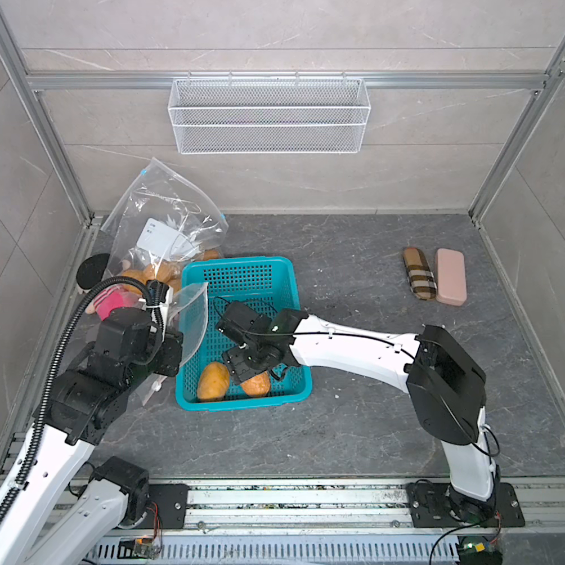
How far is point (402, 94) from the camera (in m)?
0.988
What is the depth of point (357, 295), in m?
1.050
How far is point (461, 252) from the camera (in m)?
1.118
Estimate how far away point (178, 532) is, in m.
0.724
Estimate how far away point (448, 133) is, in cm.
106.0
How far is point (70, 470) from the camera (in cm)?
45.9
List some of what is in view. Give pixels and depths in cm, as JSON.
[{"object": "pink rectangular box", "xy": [451, 290], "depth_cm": 103.1}, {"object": "brown cylindrical bottle", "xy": [422, 279], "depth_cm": 104.8}]
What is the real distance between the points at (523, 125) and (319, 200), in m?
0.551
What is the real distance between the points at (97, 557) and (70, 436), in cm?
41.9
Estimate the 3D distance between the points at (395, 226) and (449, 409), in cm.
79.7
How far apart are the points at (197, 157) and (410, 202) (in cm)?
65.3
